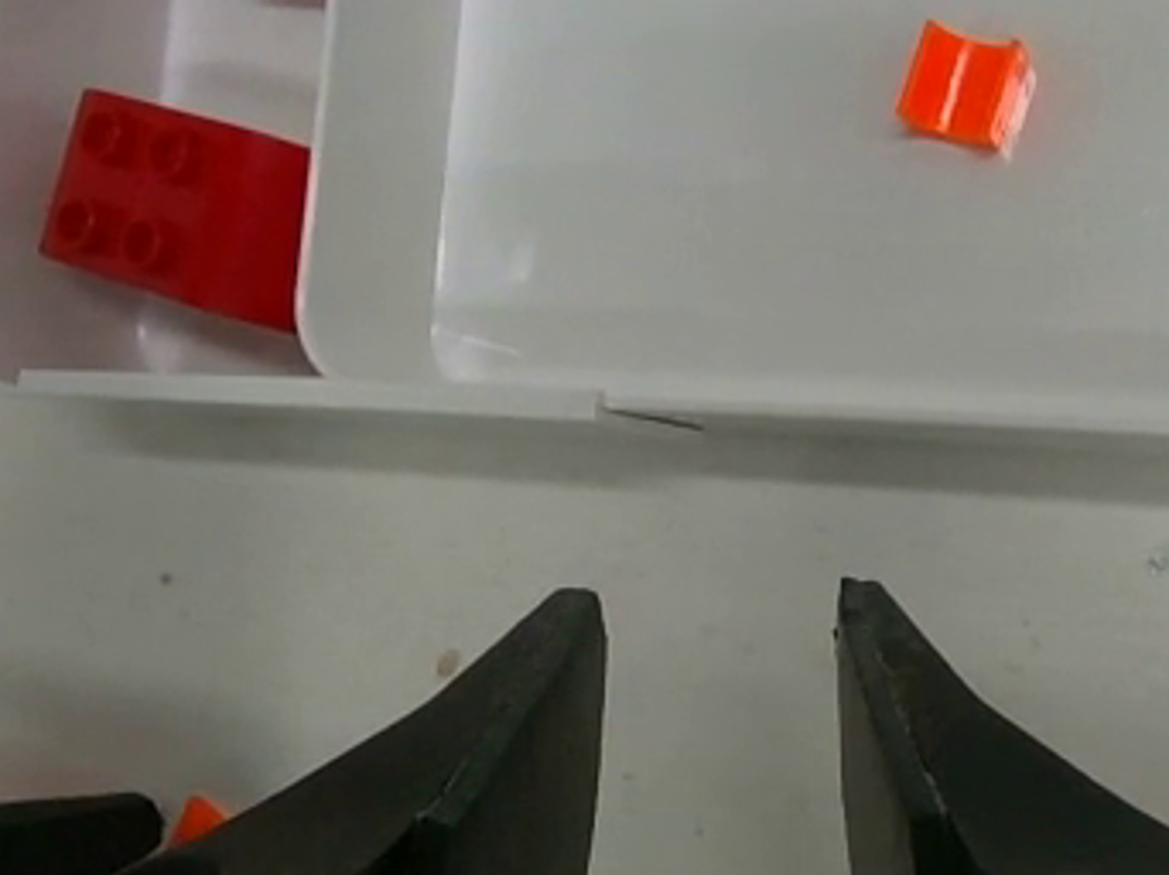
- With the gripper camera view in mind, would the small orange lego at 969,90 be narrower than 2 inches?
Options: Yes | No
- Yes
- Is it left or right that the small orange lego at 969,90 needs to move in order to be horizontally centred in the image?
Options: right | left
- left
